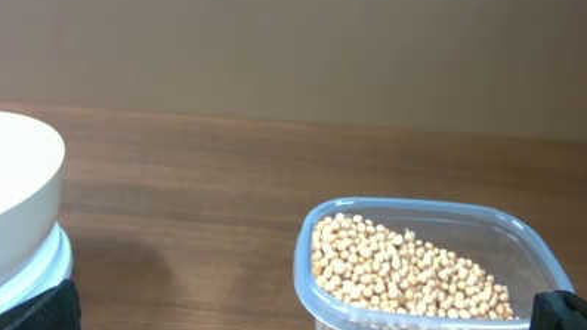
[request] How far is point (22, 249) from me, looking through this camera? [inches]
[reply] 11.5 in
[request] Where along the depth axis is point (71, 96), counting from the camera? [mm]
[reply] 634 mm
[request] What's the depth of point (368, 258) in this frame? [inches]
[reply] 12.0 in
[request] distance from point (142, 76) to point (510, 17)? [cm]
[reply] 46.3 cm
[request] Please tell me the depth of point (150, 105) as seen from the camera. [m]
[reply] 0.635 m
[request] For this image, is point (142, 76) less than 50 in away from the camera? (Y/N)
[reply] Y
